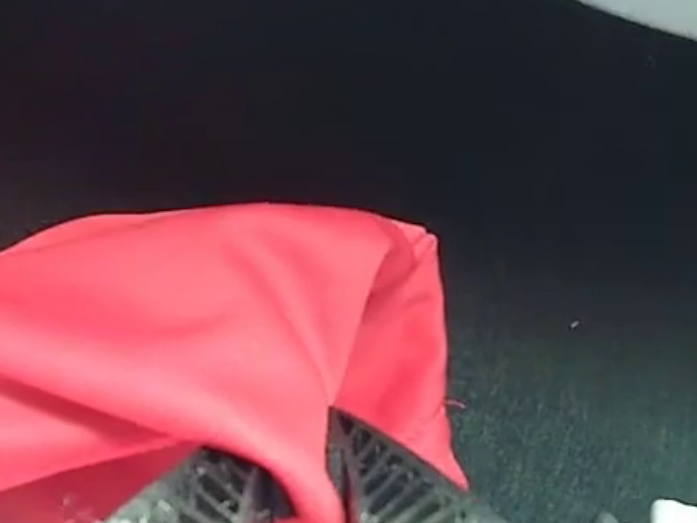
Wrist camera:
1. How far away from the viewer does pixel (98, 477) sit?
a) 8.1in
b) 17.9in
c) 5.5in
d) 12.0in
c) 5.5in
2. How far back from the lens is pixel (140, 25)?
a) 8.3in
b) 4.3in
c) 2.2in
a) 8.3in
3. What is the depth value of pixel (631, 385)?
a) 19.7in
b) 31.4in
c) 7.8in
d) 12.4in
c) 7.8in
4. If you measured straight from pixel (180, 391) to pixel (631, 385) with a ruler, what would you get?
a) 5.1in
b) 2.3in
a) 5.1in
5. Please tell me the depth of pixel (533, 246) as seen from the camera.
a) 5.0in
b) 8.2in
b) 8.2in
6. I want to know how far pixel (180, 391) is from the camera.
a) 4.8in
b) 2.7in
a) 4.8in
